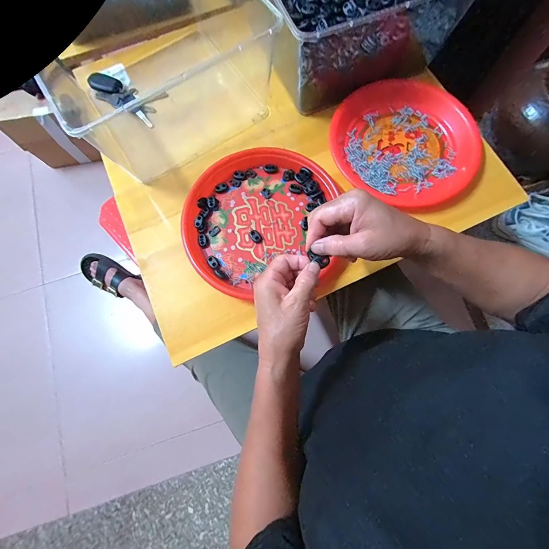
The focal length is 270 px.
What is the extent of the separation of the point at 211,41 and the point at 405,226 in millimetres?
551

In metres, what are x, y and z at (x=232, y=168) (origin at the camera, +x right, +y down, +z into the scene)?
(-0.068, -0.171, 0.440)

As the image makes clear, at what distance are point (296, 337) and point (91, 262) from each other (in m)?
0.770

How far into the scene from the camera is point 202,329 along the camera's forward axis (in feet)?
1.288

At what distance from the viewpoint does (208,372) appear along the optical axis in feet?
1.854

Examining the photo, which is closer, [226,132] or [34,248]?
[226,132]

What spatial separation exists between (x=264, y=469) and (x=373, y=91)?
566 mm

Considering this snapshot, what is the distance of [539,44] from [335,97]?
0.627 m

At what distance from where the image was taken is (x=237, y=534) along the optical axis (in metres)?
0.261

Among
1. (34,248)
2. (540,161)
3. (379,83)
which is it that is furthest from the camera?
(34,248)

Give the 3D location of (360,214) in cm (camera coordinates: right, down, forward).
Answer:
(8.1, -5.6, 25.7)

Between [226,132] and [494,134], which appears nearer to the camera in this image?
[226,132]

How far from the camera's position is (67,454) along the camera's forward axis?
785 millimetres

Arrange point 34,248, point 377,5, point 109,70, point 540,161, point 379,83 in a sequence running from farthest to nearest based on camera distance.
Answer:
point 34,248, point 540,161, point 109,70, point 379,83, point 377,5

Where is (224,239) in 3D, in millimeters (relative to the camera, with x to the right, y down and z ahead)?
(-78, -54, 424)

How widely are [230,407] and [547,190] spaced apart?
1.104 meters

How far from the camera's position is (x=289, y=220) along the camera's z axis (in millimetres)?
427

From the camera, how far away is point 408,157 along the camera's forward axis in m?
0.445

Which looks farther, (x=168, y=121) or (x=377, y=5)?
(x=168, y=121)

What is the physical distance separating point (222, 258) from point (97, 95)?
15.62 inches

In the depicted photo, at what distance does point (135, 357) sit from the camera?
2.777 feet

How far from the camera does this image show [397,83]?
459 mm

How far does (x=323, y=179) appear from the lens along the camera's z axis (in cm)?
42.3
